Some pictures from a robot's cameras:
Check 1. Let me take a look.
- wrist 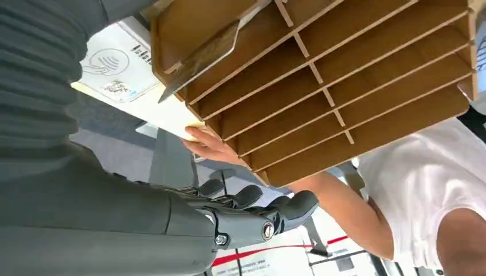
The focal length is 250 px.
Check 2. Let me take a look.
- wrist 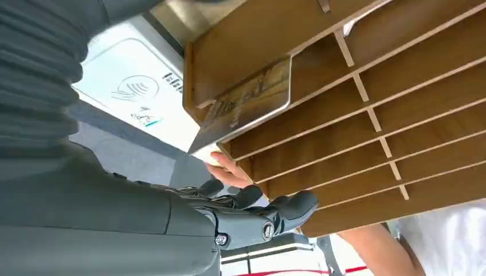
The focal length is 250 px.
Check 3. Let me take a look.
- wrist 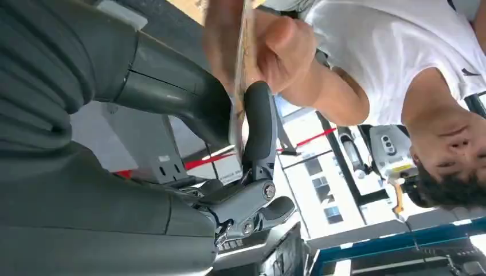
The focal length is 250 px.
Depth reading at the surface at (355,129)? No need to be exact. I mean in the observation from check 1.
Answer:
Its depth is about 248 mm.
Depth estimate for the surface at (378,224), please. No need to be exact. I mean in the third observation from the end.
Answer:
Depth: 686 mm.
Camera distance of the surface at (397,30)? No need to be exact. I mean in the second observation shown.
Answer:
The surface at (397,30) sits about 132 mm away.
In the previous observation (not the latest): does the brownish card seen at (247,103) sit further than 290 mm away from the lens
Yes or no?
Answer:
No.
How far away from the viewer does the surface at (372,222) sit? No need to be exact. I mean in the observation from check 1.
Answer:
I'd say 679 mm.
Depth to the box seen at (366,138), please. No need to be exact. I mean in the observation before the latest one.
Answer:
168 mm from the camera.
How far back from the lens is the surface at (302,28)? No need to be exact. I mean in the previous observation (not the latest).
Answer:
The camera is 138 mm from the surface at (302,28).
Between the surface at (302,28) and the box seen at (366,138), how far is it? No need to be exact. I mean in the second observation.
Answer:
I'd say 85 mm.
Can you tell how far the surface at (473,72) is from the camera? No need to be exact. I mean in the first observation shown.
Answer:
190 mm or so.
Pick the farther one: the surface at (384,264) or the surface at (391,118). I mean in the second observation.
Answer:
The surface at (384,264) lies farther out.
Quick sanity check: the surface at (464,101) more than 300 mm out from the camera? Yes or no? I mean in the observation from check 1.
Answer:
No.
